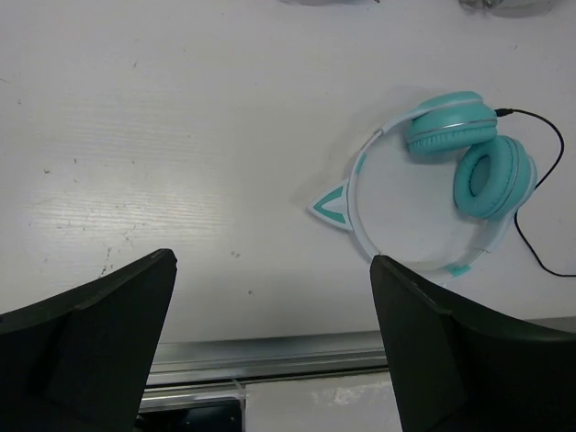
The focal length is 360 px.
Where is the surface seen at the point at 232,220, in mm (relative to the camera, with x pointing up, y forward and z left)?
(-4, 361, 55)

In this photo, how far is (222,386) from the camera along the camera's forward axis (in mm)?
349

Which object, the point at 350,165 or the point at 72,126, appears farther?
the point at 350,165

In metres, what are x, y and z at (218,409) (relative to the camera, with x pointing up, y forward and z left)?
(-0.183, 0.338, 0.066)

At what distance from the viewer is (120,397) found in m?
0.102

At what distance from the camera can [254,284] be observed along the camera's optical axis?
14.18 inches

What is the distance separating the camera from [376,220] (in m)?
0.394

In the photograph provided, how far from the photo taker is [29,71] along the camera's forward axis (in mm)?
331

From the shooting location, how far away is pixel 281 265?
0.368 m

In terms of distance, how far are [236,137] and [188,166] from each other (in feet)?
0.186

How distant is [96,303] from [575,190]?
558 mm

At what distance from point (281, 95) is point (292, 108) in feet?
0.061

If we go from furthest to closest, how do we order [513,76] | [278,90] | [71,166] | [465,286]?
1. [513,76]
2. [465,286]
3. [278,90]
4. [71,166]

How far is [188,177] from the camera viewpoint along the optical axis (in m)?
0.354

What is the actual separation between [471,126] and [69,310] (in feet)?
1.178

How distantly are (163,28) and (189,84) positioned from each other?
2.44 inches

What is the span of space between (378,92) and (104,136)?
0.292 m

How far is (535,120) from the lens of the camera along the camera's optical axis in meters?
0.453

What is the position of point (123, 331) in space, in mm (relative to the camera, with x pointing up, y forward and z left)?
(-34, 105, 48)

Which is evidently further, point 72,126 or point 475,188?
point 475,188

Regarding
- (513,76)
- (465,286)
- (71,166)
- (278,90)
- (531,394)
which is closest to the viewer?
(531,394)

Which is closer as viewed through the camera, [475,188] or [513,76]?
[475,188]

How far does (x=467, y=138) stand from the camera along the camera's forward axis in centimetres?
34.5
